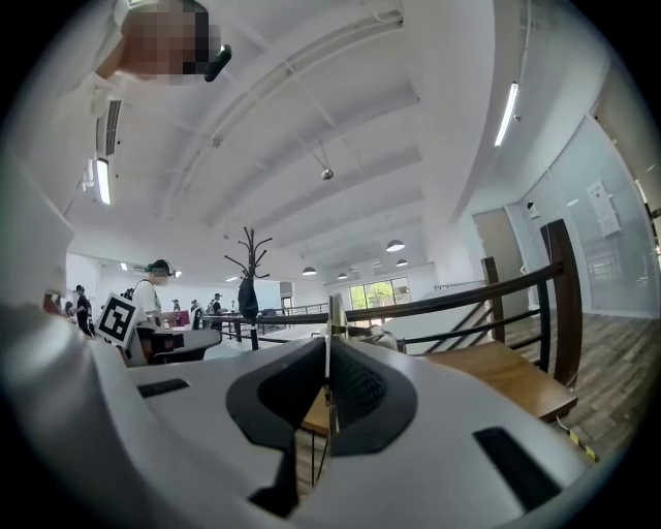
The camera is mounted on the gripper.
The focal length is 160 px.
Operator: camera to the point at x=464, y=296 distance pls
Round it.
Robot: 0.8 m
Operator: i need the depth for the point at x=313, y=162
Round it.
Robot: 2.9 m
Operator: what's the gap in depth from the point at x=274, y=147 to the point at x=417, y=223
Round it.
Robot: 3.0 m
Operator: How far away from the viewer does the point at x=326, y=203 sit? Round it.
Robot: 4.3 m
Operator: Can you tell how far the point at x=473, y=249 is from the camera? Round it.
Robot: 2.7 m
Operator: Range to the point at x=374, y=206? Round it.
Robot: 4.6 m
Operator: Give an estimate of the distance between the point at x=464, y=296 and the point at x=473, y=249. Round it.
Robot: 3.0 m
